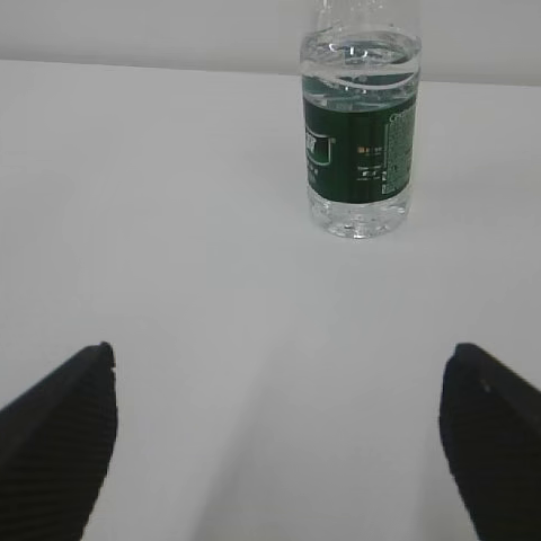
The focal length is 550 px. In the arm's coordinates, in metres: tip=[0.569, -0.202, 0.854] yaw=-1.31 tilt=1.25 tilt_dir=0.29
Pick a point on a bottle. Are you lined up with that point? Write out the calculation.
Bottle: at (362, 50)
Going straight down, the gripper lands: below the picture
Gap right in the picture ≈ 0.042 m
Gap up in the picture ≈ 0.182 m
Picture right, in the arm's axes = (cos(yaw), sin(yaw)) = (cos(-1.31), sin(-1.31)) = (0.258, -0.966)
Picture up, in the arm's axes = (-sin(yaw), cos(yaw)) = (0.966, 0.258)
Move = gap right × picture right + gap up × picture up = 0.042 × (0.258, -0.966) + 0.182 × (0.966, 0.258) = (0.187, 0.006) m
New position = tip + move = (0.569, -0.202) + (0.187, 0.006) = (0.756, -0.196) m
Length of the move = √(0.187² + 0.006²) = 0.187 m
Lined up (within 0.02 m)? 0.187 ≥ 0.02, so no
